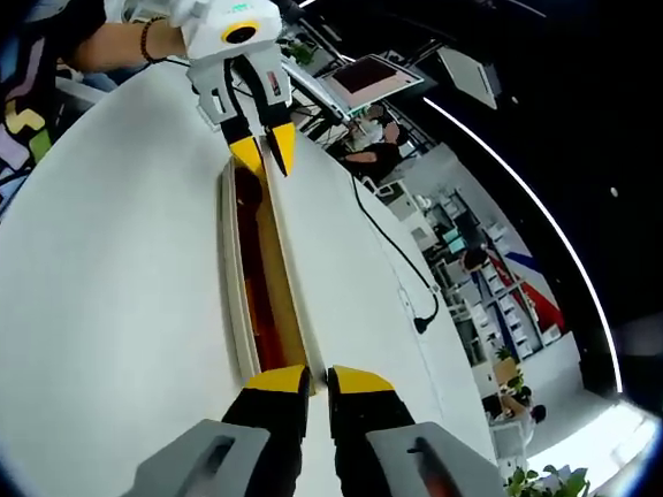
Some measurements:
### Which of the two, the laptop @ (371, 78) or the red utensils @ (253, 298), is further from the camera?
Farther: the laptop

### Depth reading at the case @ (231, 287), in mm?
It's roughly 162 mm from the lens.

### Compare the depth of the surface at (507, 268) and the plug @ (421, 325); which is closer to the camera?
Pretty sure it's the plug @ (421, 325).

### What is the distance between the camera and the surface at (437, 376), in mm?
Roughly 424 mm.

